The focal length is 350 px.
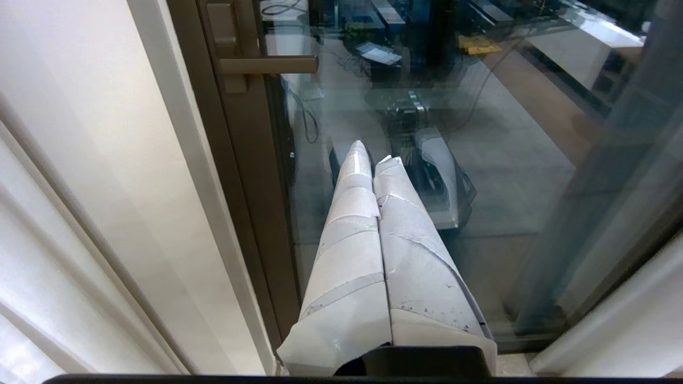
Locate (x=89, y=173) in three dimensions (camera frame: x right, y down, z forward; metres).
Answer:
(-0.295, -0.027, 0.399)

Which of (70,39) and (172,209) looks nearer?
(70,39)

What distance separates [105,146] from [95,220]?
12.3cm

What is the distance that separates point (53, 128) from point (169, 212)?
158 mm

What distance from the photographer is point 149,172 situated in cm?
41.6

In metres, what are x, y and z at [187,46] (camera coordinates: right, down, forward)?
(-0.186, -0.180, 0.411)

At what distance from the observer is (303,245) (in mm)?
725

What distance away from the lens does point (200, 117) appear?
0.473m

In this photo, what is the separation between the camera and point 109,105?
35.3cm

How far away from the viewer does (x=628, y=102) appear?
556mm

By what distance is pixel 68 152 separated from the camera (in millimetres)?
377

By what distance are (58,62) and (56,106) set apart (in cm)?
4.8

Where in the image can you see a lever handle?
(267, 65)

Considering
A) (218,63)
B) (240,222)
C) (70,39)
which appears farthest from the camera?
(240,222)

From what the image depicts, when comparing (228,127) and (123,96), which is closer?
(123,96)

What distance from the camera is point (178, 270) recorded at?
544 millimetres

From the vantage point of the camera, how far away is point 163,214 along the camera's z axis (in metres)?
0.463

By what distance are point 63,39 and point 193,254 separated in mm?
321
